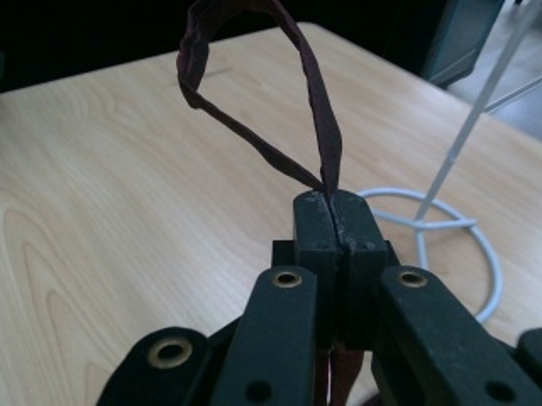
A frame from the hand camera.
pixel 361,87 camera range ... 44.8 cm
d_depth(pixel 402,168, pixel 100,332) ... 11.8 cm
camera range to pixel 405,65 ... 141.3 cm
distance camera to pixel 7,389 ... 20.3 cm
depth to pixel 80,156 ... 33.3 cm
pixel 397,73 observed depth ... 48.2 cm
